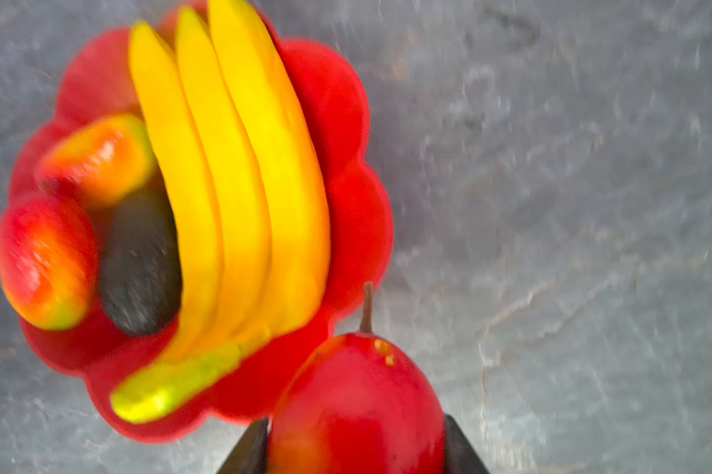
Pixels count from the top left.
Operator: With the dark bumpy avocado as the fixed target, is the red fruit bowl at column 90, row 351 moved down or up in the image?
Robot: up
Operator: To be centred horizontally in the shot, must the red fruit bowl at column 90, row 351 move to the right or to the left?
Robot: right
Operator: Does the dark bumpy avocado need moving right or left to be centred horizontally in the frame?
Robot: right
